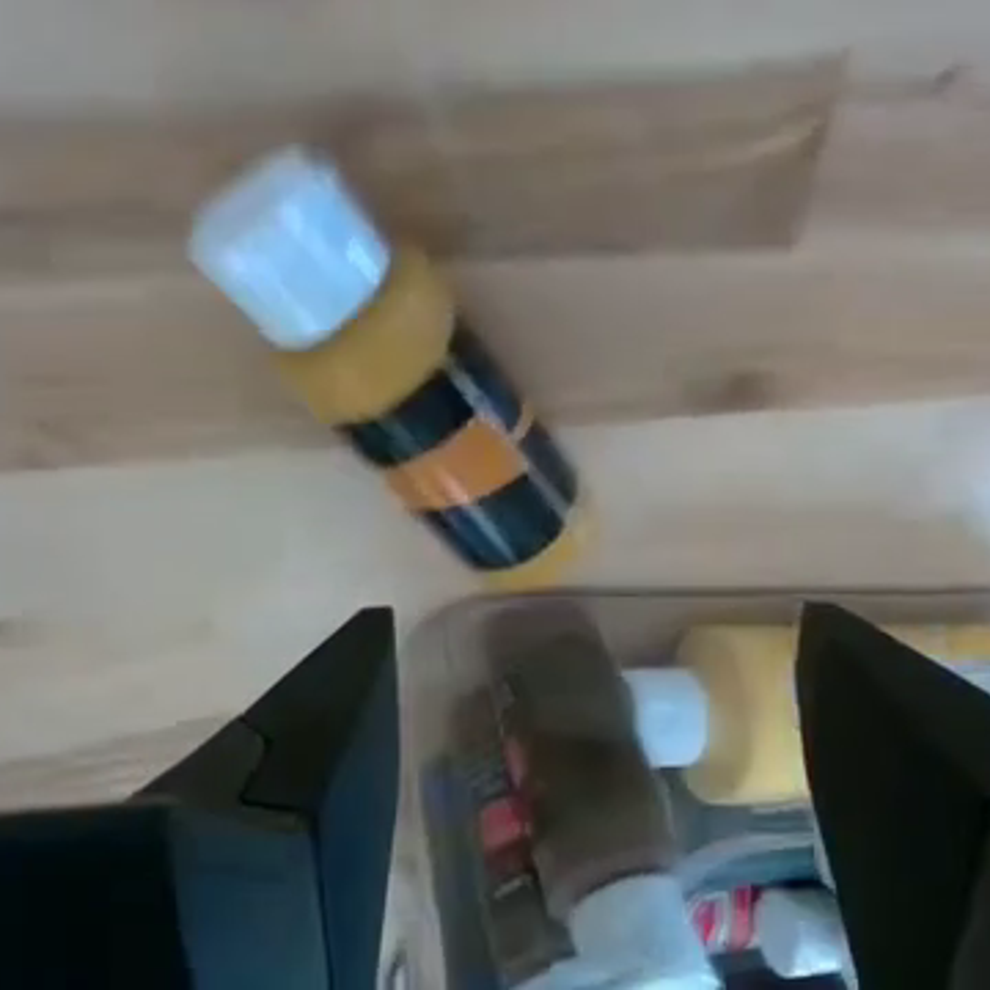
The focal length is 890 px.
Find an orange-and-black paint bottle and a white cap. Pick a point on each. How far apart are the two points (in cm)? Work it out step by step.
Orange-and-black paint bottle: pixel (386, 367), depth ≈ 16.7 cm
White cap: pixel (290, 248), depth ≈ 15.3 cm
Difference across the image ≈ 2.3 cm
Depth difference = 16.7 − 15.3 = 1.4 cm
Total distance = √(difference across the image² + depth difference²) = √(2.3² + 1.4²) = 2.7 cm
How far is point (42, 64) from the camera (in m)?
0.142
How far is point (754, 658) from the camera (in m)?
0.249
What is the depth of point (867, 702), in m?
0.083
